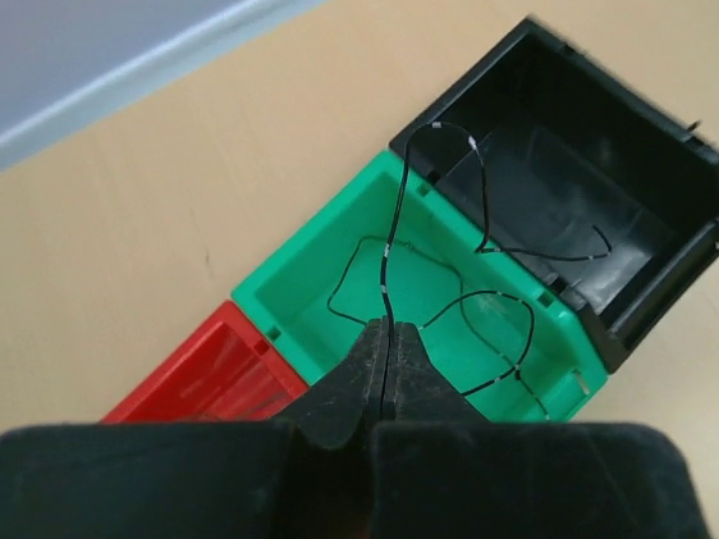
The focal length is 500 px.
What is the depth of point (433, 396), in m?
0.088
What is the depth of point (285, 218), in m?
0.371
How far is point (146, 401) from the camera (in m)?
0.271
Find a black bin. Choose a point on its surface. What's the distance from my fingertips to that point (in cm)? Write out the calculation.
Where the fingertips would meet: at (393, 329), depth ≈ 14.9 cm
Black bin: at (581, 158), depth ≈ 35.3 cm
Forward = object depth − fingertip depth = 35.3 − 14.9 = 20.4 cm
Right of the fingertips ≈ 12.5 cm
Down from the fingertips ≈ -9.9 cm
Distance = √(forward² + right² + down²) = √(20.4² + 12.5² + (-9.9)²) = 25.9 cm
